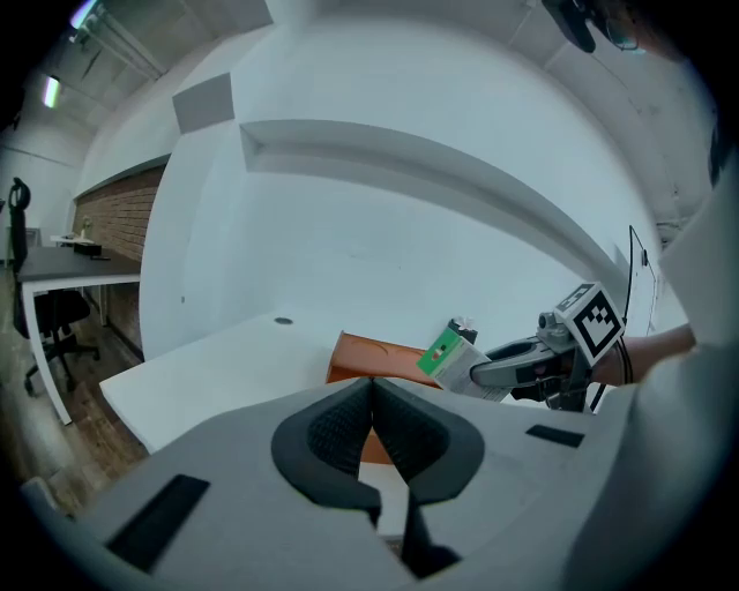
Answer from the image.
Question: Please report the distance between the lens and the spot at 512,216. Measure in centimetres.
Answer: 60.8 centimetres.

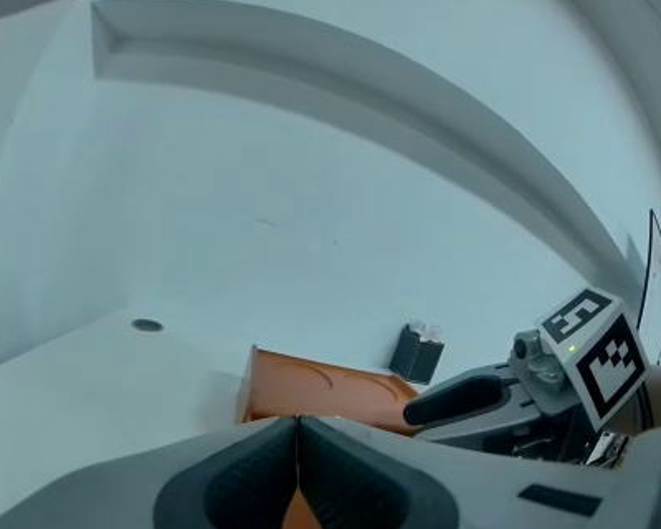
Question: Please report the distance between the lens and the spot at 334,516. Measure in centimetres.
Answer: 6.8 centimetres.

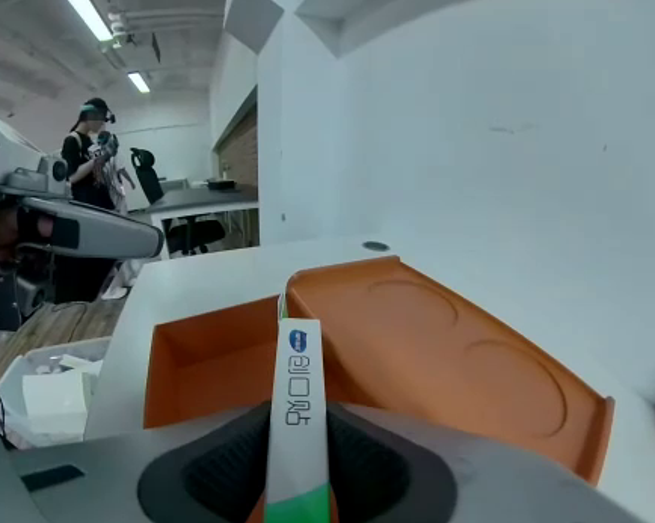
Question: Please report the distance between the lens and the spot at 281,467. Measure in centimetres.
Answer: 6.6 centimetres.

